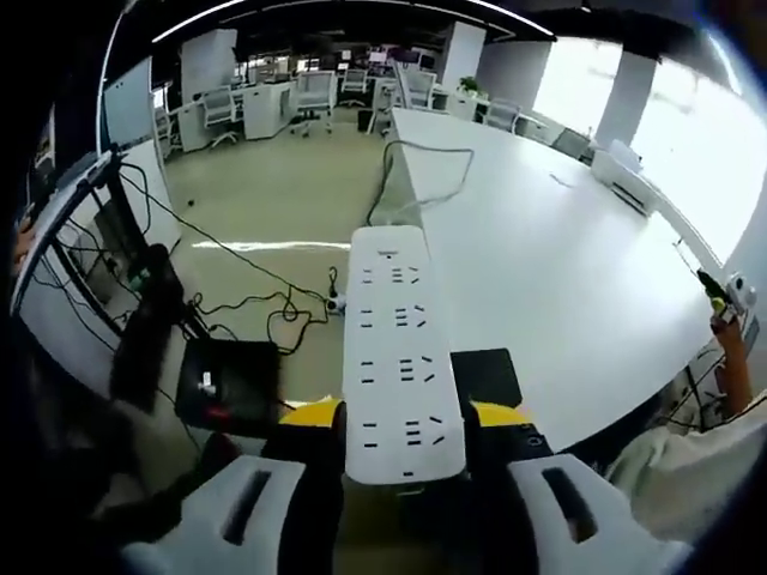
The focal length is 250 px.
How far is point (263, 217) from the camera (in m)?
1.423
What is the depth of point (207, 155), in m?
2.158
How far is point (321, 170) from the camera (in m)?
1.952
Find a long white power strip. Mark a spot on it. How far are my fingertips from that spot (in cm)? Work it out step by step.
Where the fingertips would meet: pixel (395, 384), depth ≈ 12.4 cm
Long white power strip: pixel (400, 395), depth ≈ 14.6 cm
Ahead = object depth - fingertip depth = 14.6 - 12.4 = 2.2 cm
Right of the fingertips ≈ 0.3 cm
Down from the fingertips ≈ 1.7 cm
Distance = √(ahead² + right² + down²) = √(2.2² + 0.3² + 1.7²) = 2.8 cm
